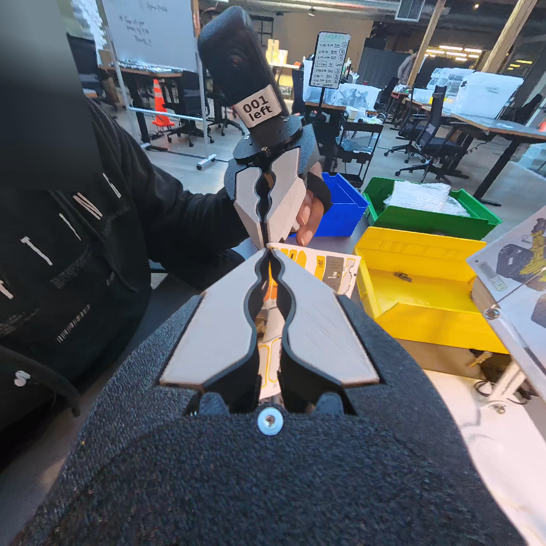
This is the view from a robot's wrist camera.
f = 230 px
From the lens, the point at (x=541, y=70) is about 174 in away.
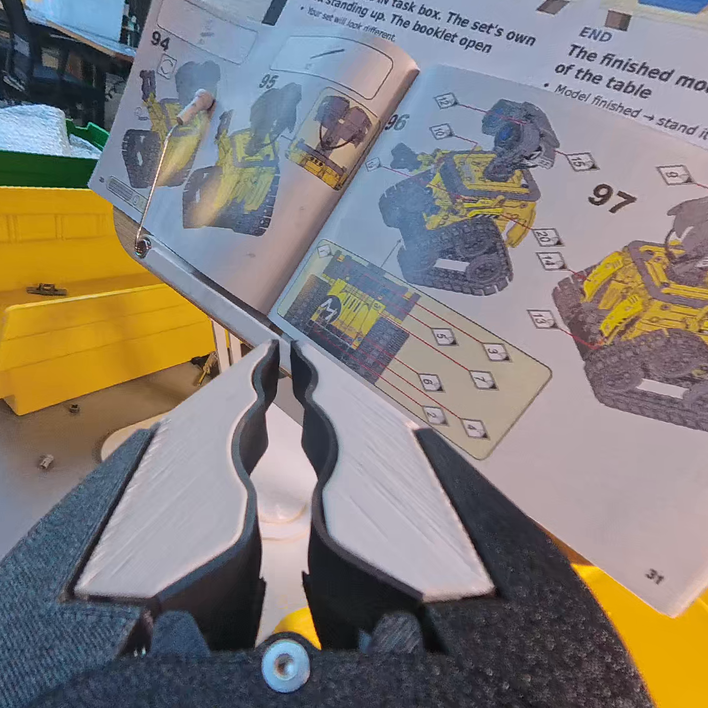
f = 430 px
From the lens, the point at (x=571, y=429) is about 6 in away.
